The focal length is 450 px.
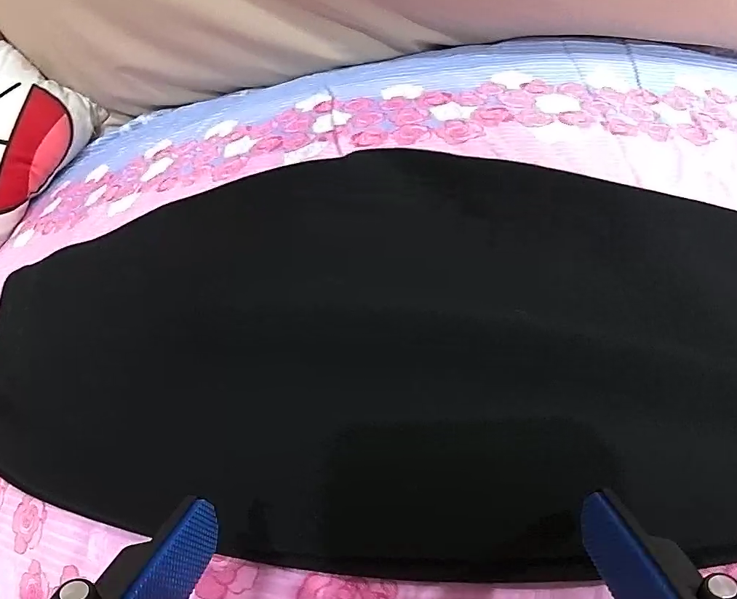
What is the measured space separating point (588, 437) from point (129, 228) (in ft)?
1.042

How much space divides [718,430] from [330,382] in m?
0.157

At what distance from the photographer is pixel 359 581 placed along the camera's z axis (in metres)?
0.130

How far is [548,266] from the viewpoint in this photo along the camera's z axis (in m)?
0.192

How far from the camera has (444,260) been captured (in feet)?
0.679

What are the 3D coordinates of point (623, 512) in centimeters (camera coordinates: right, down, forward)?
(6.1, 4.9, 8.6)

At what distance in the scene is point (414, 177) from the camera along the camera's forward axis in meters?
0.246

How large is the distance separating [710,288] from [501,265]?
0.103m

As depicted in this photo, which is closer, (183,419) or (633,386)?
(633,386)

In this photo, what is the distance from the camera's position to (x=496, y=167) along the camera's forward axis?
243mm

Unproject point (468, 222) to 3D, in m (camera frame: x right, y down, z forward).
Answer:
(0.049, -0.039, 0.220)

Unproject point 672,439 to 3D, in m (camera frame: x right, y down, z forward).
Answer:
(0.110, 0.047, 0.129)

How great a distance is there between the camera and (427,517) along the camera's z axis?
0.136 m

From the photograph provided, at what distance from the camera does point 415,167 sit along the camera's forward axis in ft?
0.824

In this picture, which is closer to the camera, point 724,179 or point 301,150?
point 724,179

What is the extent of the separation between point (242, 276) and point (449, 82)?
283 millimetres

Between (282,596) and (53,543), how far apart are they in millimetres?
136

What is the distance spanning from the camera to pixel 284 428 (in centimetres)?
17.0

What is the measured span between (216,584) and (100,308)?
0.636ft

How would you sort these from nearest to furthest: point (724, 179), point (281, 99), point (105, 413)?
point (105, 413) < point (724, 179) < point (281, 99)

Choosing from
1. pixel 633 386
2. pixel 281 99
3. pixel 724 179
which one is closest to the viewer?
pixel 633 386

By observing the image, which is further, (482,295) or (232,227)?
(232,227)

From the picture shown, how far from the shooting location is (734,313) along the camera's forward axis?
153 mm
